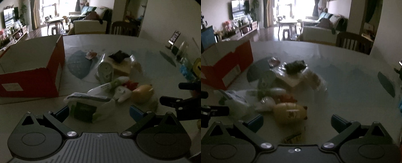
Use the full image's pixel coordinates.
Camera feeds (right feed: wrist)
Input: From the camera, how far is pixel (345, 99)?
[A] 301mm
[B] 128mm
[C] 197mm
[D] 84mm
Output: A
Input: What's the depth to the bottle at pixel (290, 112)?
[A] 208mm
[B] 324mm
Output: A
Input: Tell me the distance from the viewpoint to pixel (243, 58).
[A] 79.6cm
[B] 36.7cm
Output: B
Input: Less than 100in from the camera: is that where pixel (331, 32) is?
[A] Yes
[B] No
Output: A
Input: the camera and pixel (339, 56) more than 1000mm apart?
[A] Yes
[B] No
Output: B
